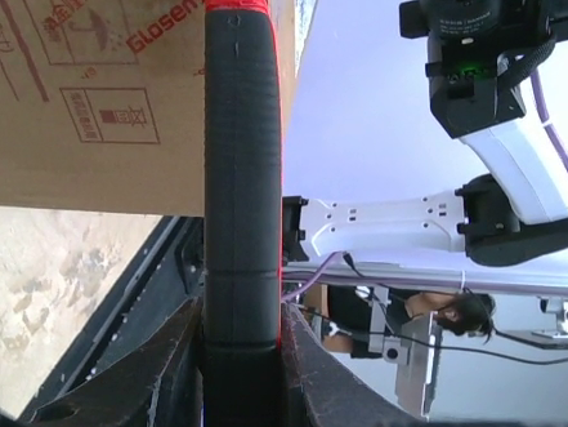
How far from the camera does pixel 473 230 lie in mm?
566

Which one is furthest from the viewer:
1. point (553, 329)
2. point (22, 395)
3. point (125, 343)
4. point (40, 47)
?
point (553, 329)

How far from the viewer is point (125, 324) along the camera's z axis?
0.48 meters

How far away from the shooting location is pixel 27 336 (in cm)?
34.2

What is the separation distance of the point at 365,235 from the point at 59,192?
1.501 feet

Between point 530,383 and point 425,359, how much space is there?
2356 mm

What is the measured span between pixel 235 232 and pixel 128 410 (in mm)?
46

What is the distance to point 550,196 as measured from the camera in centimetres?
49.1

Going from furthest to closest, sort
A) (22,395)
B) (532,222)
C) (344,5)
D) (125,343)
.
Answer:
(344,5), (532,222), (125,343), (22,395)

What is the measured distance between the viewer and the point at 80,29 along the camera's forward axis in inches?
5.89

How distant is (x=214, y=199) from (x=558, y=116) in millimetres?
840

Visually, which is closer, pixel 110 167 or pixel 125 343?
pixel 110 167

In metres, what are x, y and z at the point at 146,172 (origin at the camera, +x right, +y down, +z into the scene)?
(-0.052, -0.015, 0.187)

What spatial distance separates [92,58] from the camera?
15.6cm

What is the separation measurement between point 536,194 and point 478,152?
3.43 inches

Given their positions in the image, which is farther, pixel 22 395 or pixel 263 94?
pixel 22 395

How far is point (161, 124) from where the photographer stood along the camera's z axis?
17.1 centimetres

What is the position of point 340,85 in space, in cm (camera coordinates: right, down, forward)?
(9.7, -21.9, 87.2)

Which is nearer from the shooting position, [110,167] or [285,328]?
[285,328]

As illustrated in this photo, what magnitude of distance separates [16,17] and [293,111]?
0.77 metres

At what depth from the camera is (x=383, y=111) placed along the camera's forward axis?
88.2 centimetres

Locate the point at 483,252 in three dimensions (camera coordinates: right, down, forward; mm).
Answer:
(224, 43, 568)

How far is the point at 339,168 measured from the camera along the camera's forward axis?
94.7cm
